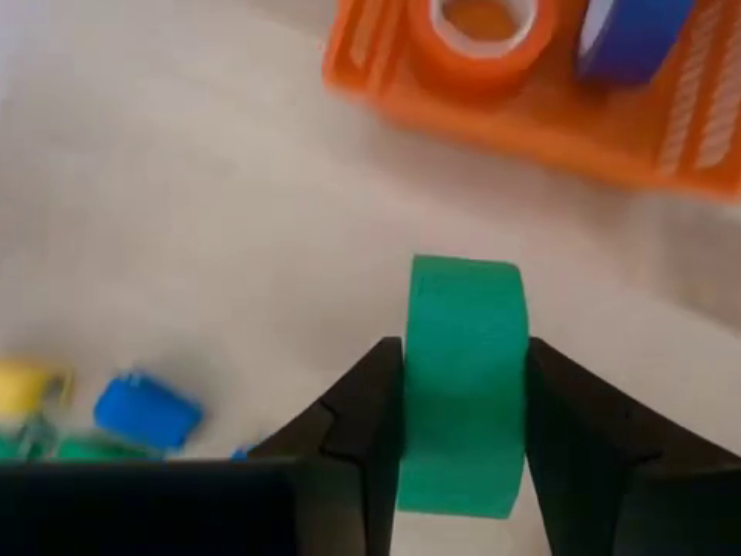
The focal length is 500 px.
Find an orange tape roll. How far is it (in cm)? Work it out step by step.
Location: (473, 67)
Edges: (414, 47), (545, 47)
Size in pixels = 545 - 414 = 131 px
Actual size ≈ 5.4 cm
Depth = focal length * actual size / size in pixels = 500 * 5.4 / 131 = 20.6 cm
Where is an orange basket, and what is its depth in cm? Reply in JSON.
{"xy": [669, 136], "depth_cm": 22.6}
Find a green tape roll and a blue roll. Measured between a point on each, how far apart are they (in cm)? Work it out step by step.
Green tape roll: pixel (466, 325), depth ≈ 9.8 cm
Blue roll: pixel (630, 28), depth ≈ 18.0 cm
Difference in the image plane ≈ 12.1 cm
Depth difference = 18.0 - 9.8 = 8.2 cm
Straight-line distance = sqrt(difference in the image plane^2 + depth difference^2) = sqrt(12.1^2 + 8.2^2) = 14.6 cm
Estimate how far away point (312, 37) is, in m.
0.227
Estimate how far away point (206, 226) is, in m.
0.225
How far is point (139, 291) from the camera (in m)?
0.224
